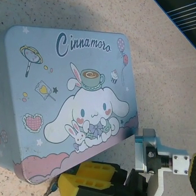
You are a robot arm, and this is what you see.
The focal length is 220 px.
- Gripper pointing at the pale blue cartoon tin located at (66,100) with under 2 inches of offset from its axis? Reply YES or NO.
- YES
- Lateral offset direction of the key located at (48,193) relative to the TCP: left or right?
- The answer is left.
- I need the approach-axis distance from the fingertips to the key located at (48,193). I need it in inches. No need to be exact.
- Approximately 4 inches.
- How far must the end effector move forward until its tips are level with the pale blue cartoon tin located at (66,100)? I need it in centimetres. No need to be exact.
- That'd be 11 centimetres.
